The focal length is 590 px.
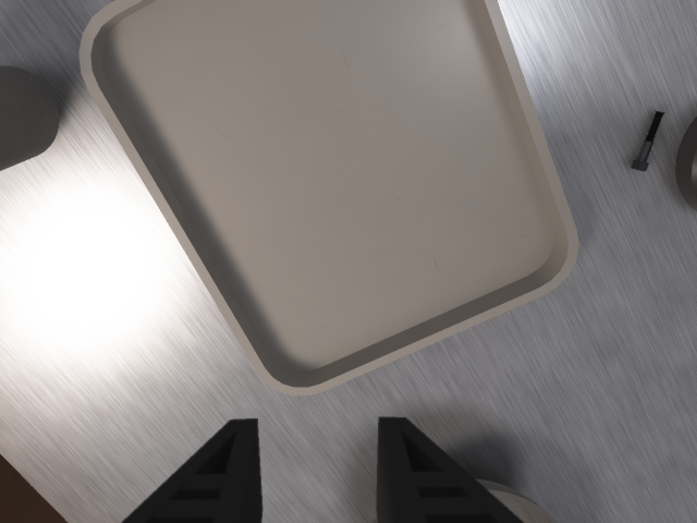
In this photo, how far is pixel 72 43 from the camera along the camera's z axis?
1.128ft

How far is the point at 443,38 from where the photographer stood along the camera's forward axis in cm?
36.0

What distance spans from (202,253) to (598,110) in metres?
0.27

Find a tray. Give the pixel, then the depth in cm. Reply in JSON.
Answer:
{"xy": [337, 169], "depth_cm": 38.1}

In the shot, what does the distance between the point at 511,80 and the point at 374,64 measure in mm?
82

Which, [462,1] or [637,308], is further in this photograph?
[637,308]

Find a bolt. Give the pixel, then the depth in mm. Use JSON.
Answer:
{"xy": [647, 144], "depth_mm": 390}

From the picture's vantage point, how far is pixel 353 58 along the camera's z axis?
0.36m

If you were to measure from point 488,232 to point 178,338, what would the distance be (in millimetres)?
229

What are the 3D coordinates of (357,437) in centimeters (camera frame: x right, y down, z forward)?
(0.7, 13.6, 45.7)

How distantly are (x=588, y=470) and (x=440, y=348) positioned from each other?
0.556ft

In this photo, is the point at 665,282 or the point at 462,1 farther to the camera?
the point at 665,282

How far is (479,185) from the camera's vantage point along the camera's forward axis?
1.292 feet

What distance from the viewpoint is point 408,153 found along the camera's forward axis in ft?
1.25

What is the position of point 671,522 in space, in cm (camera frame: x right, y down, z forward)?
(26.9, 21.8, 51.1)

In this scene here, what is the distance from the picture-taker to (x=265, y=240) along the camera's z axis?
39.3cm

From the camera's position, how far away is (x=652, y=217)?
16.35 inches

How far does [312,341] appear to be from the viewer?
0.42 meters
